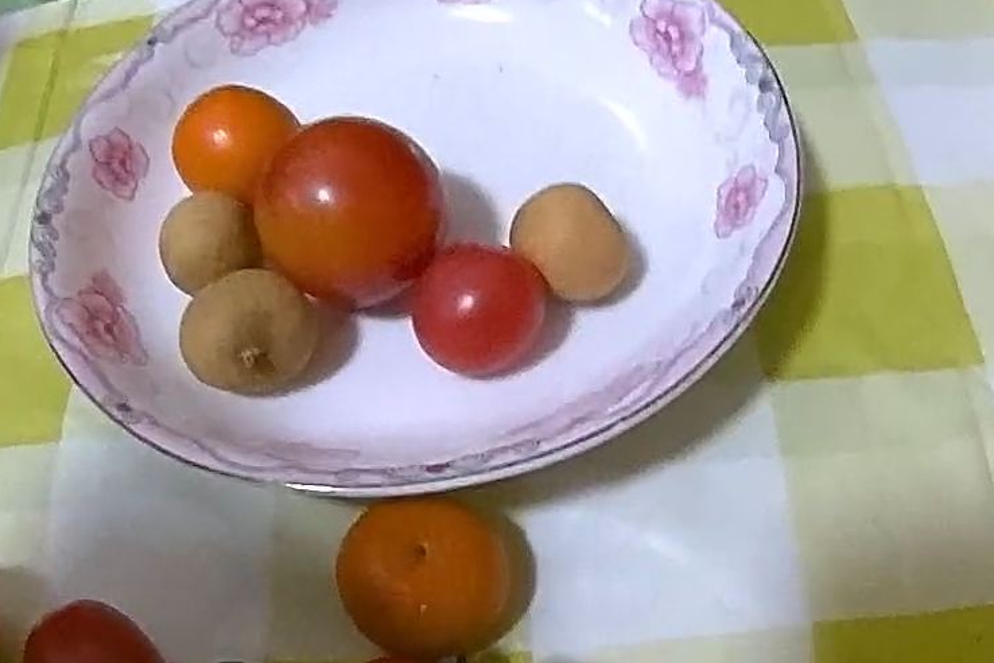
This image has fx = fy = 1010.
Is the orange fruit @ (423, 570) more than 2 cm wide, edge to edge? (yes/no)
Yes.
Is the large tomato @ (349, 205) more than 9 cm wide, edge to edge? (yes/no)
No.
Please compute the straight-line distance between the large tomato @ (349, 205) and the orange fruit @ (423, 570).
7.9 cm.
